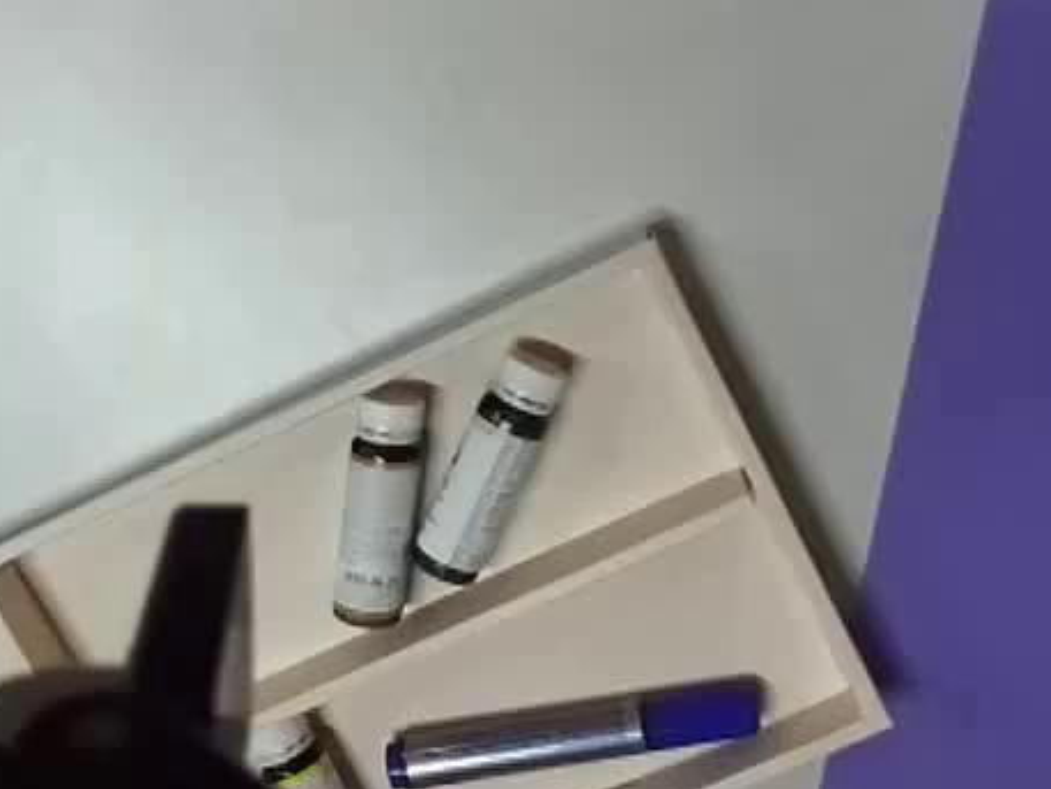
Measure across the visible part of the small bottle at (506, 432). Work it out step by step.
Real size: about 8.5 cm
Opposite edges: (437, 579), (548, 344)
Size in the image = sqrt((548 - 437)^2 + (579 - 344)^2) = 260 px
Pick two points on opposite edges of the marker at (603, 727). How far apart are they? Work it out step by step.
Real size: about 13.0 cm
Opposite edges: (384, 762), (764, 702)
Size in the image = sqrt((764 - 384)^2 + (762 - 702)^2) = 385 px
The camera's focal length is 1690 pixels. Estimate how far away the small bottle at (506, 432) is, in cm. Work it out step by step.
Distance = focal length * real size / size in the image = 1690 * 8.5 / 260 = 55.2 cm
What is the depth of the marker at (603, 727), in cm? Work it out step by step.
Distance = focal length * real size / size in the image = 1690 * 13.0 / 385 = 57.1 cm
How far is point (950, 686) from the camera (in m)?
0.571
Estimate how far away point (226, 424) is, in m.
0.575
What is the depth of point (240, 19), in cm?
53.8
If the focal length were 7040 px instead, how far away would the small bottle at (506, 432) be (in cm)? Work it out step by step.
Distance = focal length * real size / size in the image = 7040 * 8.5 / 260 = 230.2 cm
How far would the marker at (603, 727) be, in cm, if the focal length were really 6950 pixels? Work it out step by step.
Distance = focal length * real size / size in the image = 6950 * 13.0 / 385 = 234.7 cm
